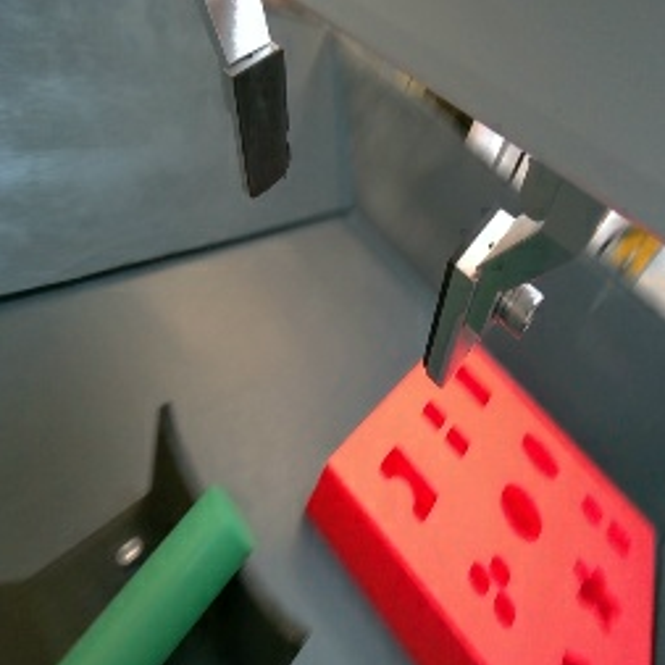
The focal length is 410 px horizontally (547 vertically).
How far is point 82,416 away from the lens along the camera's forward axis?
0.929 feet

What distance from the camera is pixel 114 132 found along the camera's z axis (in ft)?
1.210

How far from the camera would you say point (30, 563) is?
22.4 cm

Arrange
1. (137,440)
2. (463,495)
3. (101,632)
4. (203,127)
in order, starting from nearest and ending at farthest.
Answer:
(101,632), (137,440), (463,495), (203,127)

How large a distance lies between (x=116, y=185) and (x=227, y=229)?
0.118 meters

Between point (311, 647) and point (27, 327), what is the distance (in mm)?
270

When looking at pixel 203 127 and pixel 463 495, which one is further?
pixel 203 127

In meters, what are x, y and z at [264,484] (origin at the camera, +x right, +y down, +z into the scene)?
(-0.052, 0.086, 0.309)

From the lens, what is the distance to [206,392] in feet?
1.098

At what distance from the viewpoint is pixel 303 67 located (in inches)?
21.87

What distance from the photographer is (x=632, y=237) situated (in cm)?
49.0

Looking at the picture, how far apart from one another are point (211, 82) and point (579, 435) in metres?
0.522

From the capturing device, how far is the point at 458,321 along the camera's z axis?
0.110 m

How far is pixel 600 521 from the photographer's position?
358 millimetres

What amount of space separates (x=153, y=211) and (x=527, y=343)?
44.2 centimetres

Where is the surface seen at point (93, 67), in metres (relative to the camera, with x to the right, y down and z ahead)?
(-0.213, -0.177, 0.358)

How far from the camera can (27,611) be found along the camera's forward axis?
0.670 ft

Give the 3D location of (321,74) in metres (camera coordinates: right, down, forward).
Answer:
(-0.015, -0.275, 0.582)

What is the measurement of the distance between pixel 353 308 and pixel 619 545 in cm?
30.4

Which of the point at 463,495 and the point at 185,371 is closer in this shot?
the point at 463,495

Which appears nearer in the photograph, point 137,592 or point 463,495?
point 137,592

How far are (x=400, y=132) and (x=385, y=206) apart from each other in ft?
0.258

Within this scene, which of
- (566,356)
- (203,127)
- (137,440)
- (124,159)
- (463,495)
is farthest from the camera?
(566,356)
